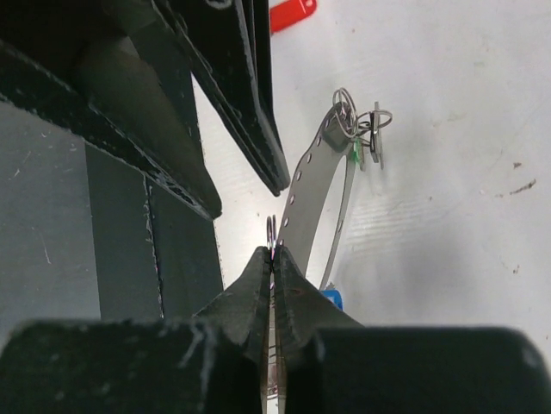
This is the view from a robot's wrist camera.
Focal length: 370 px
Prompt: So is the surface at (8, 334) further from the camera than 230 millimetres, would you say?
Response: Yep.

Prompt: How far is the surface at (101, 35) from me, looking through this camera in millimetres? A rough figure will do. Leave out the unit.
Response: 113

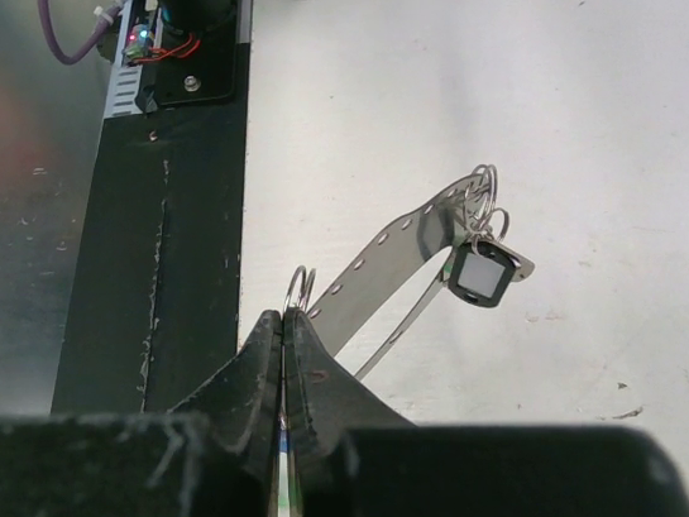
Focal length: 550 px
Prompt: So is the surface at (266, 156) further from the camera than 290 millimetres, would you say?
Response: Yep.

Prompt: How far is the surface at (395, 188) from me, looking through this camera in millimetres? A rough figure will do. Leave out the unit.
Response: 396

